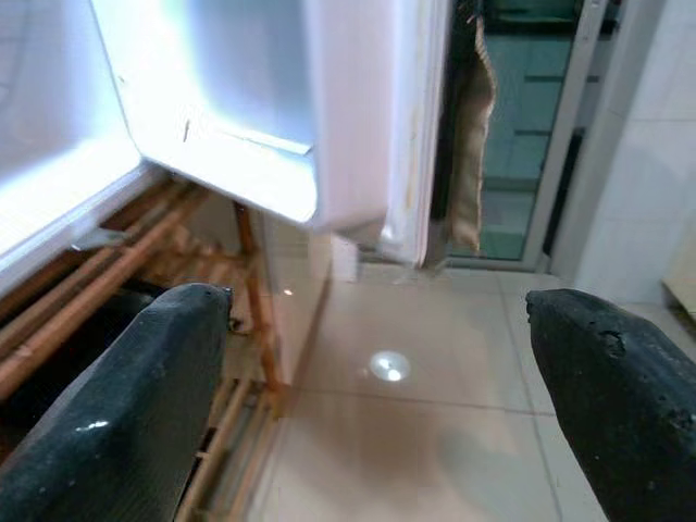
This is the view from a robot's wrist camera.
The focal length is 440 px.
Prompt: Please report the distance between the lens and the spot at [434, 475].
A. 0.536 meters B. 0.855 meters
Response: B.

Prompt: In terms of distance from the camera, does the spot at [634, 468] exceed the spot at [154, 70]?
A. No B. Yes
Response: A.

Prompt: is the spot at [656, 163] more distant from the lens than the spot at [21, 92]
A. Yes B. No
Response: A.

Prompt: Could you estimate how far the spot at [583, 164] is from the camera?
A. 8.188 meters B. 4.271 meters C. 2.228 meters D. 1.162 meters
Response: D.

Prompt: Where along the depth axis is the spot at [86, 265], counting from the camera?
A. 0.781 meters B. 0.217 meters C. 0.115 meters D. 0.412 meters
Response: D.

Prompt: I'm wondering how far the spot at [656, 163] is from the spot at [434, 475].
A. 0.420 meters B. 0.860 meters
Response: B.

